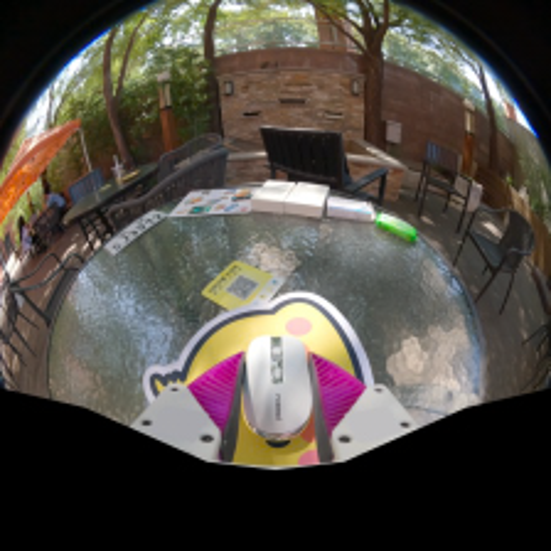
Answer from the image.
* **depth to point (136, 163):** 10.9 feet.
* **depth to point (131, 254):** 1.2 feet.
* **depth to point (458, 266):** 4.3 feet.
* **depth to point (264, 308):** 0.9 feet.
